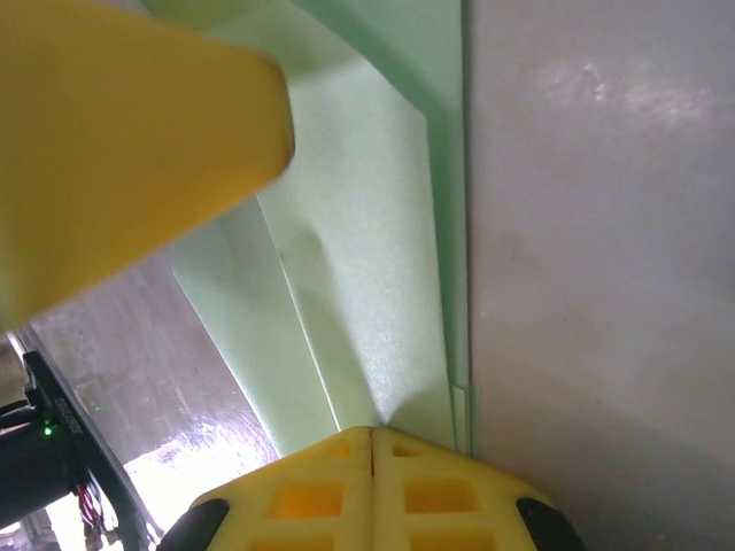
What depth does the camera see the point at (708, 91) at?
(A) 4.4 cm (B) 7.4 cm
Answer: (A)
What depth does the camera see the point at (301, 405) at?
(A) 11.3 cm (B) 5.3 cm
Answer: (A)
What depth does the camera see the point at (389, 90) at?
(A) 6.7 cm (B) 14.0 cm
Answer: (A)
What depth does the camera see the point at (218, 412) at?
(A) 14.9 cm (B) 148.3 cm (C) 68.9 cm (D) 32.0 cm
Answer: (A)
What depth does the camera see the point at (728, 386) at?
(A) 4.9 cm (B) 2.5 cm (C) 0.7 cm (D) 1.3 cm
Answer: (A)
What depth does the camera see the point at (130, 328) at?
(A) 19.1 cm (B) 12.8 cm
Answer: (A)
